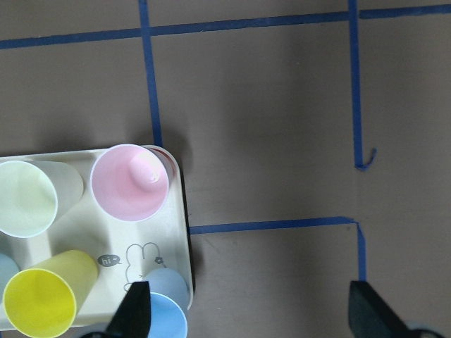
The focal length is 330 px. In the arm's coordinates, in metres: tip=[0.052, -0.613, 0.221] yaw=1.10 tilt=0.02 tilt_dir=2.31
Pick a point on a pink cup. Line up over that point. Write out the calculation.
Pink cup: at (129, 176)
Spot straight below the gripper: (237, 200)
Offset right in the picture ≈ -0.126 m
Offset up in the picture ≈ 0.034 m
Picture right, in the arm's axes = (cos(yaw), sin(yaw)) = (cos(1.10), sin(1.10)) = (0.454, 0.891)
Picture up, in the arm's axes = (-sin(yaw), cos(yaw)) = (-0.891, 0.454)
Move = offset right × picture right + offset up × picture up = -0.126 × (0.454, 0.891) + 0.034 × (-0.891, 0.454) = (-0.087, -0.097) m
Target = tip + move = (0.052, -0.613) + (-0.087, -0.097) = (-0.035, -0.710) m
Length of the move = √((-0.087)² + (-0.097)²) = 0.130 m
Lined up before the move (within 0.02 m)? 0.130 ≥ 0.02, so no
